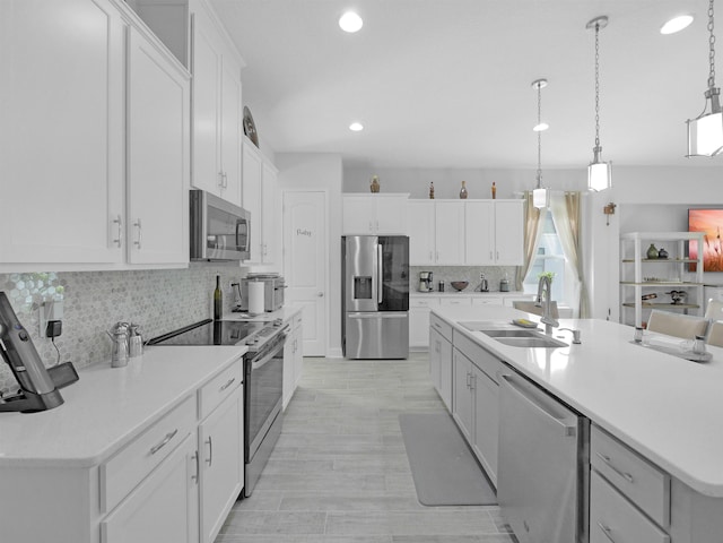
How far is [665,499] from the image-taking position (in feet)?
3.16

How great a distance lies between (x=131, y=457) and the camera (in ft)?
3.57

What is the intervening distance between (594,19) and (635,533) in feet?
9.25

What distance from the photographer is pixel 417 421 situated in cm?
328

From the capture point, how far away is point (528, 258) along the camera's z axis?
625cm

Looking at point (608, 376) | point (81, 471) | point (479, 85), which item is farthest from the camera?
point (479, 85)

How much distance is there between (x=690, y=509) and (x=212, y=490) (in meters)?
1.64

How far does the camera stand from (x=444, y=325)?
3434 millimetres

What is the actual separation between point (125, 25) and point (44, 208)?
84 cm

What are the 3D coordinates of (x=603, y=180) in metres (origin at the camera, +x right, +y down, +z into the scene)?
(1.61, -0.60, 2.58)

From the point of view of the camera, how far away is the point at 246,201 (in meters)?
3.10

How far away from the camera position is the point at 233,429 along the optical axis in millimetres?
1923

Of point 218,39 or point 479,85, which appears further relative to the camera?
point 479,85

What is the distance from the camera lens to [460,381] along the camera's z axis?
2.90 m

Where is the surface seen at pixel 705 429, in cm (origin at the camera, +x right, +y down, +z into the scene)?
(97, 45, 110)

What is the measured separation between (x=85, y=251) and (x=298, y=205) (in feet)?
13.8

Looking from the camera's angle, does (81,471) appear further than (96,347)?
No

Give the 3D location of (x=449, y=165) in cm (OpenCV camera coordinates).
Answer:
(139, -168, 618)

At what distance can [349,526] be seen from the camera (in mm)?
1990

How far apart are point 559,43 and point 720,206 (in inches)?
225

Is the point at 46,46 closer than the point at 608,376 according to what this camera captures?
Yes

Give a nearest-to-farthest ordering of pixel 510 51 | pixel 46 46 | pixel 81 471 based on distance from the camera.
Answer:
1. pixel 81 471
2. pixel 46 46
3. pixel 510 51

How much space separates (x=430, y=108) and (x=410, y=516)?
3494 millimetres
